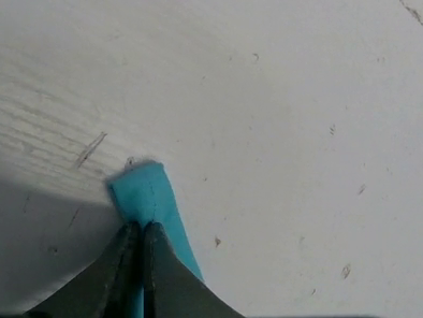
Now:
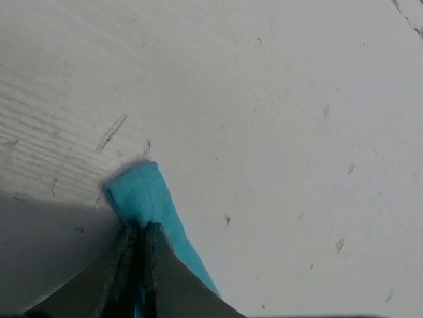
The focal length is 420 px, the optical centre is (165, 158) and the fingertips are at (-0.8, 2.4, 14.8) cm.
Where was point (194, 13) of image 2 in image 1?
[183, 28]
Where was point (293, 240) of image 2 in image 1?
[293, 263]
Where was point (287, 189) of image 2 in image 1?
[286, 210]
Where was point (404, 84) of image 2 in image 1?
out of view
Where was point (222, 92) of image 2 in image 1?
[213, 110]
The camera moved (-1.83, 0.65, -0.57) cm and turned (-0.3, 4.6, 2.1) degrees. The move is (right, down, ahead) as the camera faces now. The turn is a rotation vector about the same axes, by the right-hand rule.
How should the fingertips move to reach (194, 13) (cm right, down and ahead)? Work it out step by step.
In image 1: (183, 28)
Lens distortion: small
Corrected for the turn = (183, 28) rotated by (0.3, -4.6, -2.1) degrees = (144, 26)
Parallax in x = 144 - 194 = -50 px
Pixels from centre = 144 - 165 = -21 px
Depth = (focal length · move right - pixels from centre · move ahead) / parallax = (420 · (-1.83) - (-21) · (-0.57)) / (-50) = (-768.6 - 11.97) / (-50) = -780.57 / (-50) = 15.6 cm
Right of the camera = (x - centre x) · depth / focal length = (194 - 165) · 15.6 / 420 = 1.1 cm
Down from the camera = (y - centre y) · depth / focal length = (13 - 158) · 15.6 / 420 = -5.4 cm
From the fingertips = (right, down, depth) - fingertips = (1.1, -5.4, 15.6) - (-0.8, 2.4, 14.8) = (1.9, -7.8, 0.8) cm
Between the fingers? no
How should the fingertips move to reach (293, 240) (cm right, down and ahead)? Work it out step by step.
In image 1: (293, 263)
Lens distortion: small
Corrected for the turn = (293, 263) rotated by (0.3, -4.6, -2.1) degrees = (260, 254)
Parallax in x = 260 - 293 = -33 px
Pixels from centre = 260 - 165 = 95 px
Depth = (focal length · move right - pixels from centre · move ahead) / parallax = (420 · (-1.83) - 95 · (-0.57)) / (-33) = (-768.6 - (-54.15)) / (-33) = -714.45 / (-33) = 21.7 cm
Right of the camera = (x - centre x) · depth / focal length = (293 - 165) · 21.7 / 420 = 6.6 cm
Down from the camera = (y - centre y) · depth / focal length = (240 - 158) · 21.7 / 420 = 4.2 cm
From the fingertips = (right, down, depth) - fingertips = (6.6, 4.2, 21.7) - (-0.8, 2.4, 14.8) = (7.4, 1.8, 6.9) cm
Between the fingers? no
